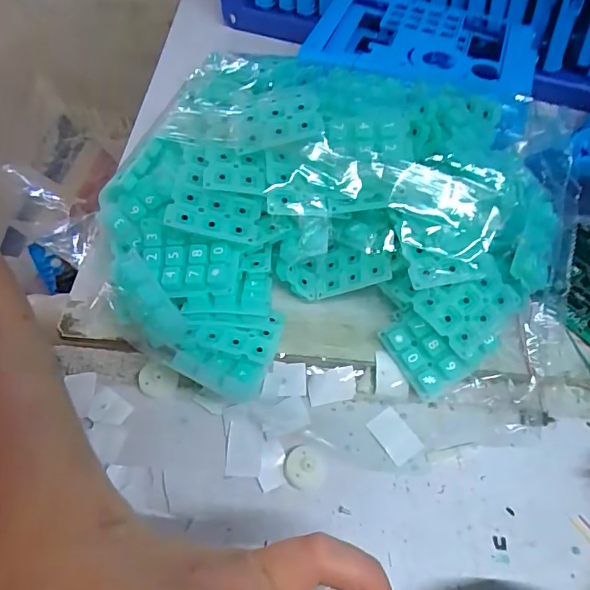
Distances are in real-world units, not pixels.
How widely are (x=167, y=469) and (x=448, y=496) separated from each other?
15.9 cm

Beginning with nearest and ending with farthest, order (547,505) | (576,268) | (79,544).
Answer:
(79,544), (547,505), (576,268)

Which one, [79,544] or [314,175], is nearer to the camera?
[79,544]

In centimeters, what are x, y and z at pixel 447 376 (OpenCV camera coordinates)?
(9.0, 4.8, 28.5)

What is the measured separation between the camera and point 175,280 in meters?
0.275

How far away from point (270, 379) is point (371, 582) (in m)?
0.145

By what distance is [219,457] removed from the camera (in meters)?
0.278

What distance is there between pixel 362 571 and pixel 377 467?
11.3 centimetres

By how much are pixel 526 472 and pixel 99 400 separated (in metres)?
0.251

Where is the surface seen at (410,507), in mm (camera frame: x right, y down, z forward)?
(63, 117, 266)

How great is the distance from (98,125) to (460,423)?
4.132 feet

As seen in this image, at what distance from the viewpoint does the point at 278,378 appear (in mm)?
298

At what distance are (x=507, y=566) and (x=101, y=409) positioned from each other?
0.239m

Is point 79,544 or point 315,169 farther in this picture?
point 315,169

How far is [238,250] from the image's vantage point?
0.283 m

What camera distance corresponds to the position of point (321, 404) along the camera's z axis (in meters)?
0.294

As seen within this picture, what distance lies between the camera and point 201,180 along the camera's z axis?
27.8 centimetres

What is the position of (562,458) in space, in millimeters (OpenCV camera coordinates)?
(154, 94, 279)

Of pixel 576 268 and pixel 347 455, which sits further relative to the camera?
pixel 576 268

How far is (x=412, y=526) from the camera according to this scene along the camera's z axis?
0.856 ft

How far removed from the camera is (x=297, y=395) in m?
0.296

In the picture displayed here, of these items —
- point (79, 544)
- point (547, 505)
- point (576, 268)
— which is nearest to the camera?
point (79, 544)

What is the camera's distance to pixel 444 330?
276mm
